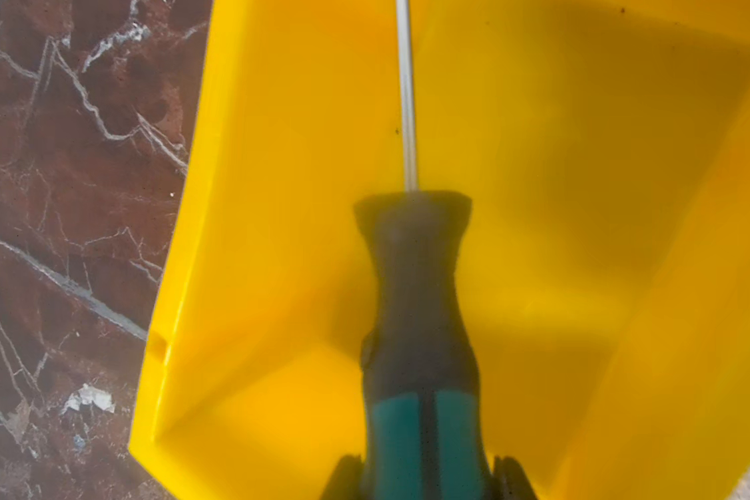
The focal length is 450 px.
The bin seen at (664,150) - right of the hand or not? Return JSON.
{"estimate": true}
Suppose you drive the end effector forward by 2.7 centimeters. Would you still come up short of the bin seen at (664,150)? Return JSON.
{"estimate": true}
